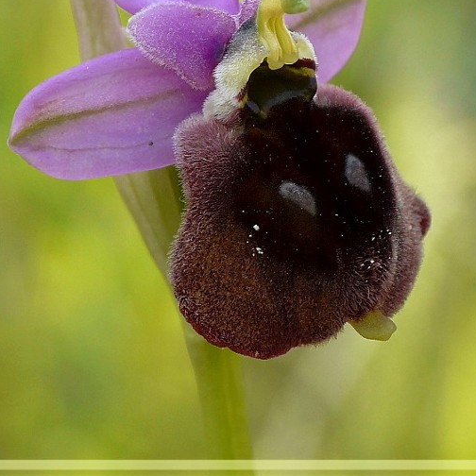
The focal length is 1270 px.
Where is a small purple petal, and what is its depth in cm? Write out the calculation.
Position in the image: (104, 117)
Opposite edges: (9, 142), (204, 93)
Apparent size = √((204 - 9)² + (142 - 93)²) = 201 px
True size ≈ 1.0 cm
Depth = focal length × true size / apparent size = 1270 × 1.0 / 201 = 6.3 cm
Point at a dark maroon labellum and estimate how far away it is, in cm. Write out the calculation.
Position in the image: (290, 224)
Opposite edges: (239, 351), (347, 93)
Apparent size = √((347 - 239)² + (351 - 93)²) = 280 px
True size ≈ 1.4 cm
Depth = focal length × true size / apparent size = 1270 × 1.4 / 280 = 6.3 cm
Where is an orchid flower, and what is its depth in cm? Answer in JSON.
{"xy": [236, 133], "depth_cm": 6.4}
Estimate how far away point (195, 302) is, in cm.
6.1
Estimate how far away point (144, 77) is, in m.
0.066
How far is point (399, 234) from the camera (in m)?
0.064
